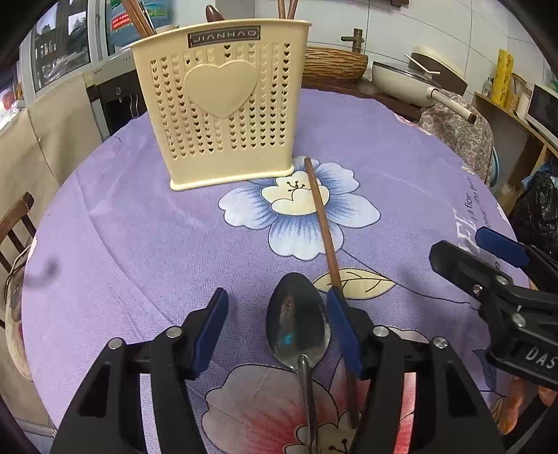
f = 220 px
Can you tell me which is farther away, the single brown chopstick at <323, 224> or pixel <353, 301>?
the single brown chopstick at <323, 224>
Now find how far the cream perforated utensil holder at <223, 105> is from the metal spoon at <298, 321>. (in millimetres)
164mm
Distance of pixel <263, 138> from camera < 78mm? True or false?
false
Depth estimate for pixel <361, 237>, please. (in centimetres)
16.4cm
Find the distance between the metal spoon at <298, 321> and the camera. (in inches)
4.3in
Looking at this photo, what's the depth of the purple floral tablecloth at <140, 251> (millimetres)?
150mm
